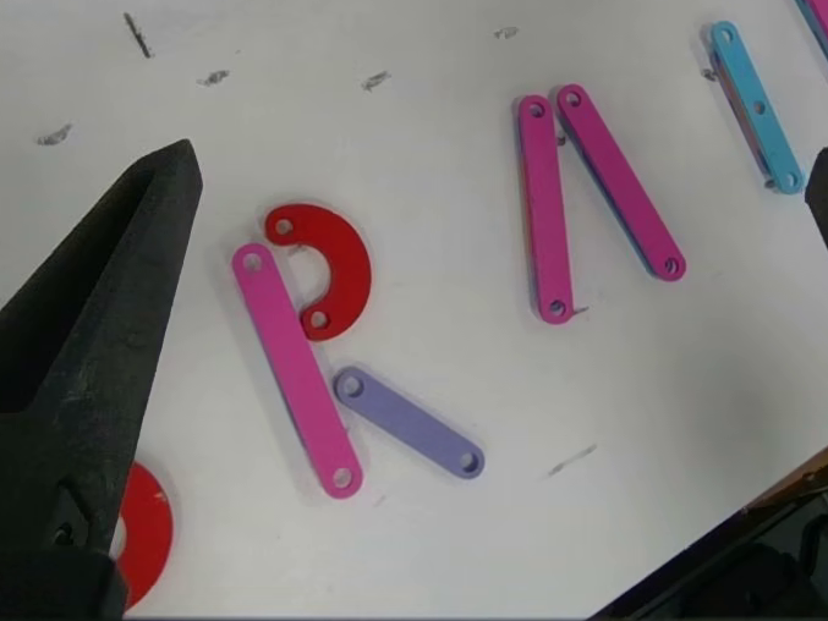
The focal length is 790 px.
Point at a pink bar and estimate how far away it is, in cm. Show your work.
Location: (533, 114)
Edge pixels: (533, 95), (556, 324)
Apparent size = √((556 - 533)² + (324 - 95)²) = 230 px
True size ≈ 13.1 cm
Depth = focal length × true size / apparent size = 790 × 13.1 / 230 = 45.0 cm
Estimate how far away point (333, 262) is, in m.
0.403
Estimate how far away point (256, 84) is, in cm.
41.7
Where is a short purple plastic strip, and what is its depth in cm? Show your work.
Location: (366, 395)
Edge pixels: (337, 376), (481, 471)
Apparent size = √((481 - 337)² + (471 - 376)²) = 173 px
True size ≈ 9.0 cm
Depth = focal length × true size / apparent size = 790 × 9.0 / 173 = 41.1 cm
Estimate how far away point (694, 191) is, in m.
0.488
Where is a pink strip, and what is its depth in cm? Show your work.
Location: (306, 391)
Edge pixels: (246, 245), (348, 496)
Apparent size = √((348 - 246)² + (496 - 245)²) = 271 px
True size ≈ 13.0 cm
Depth = focal length × true size / apparent size = 790 × 13.0 / 271 = 37.9 cm
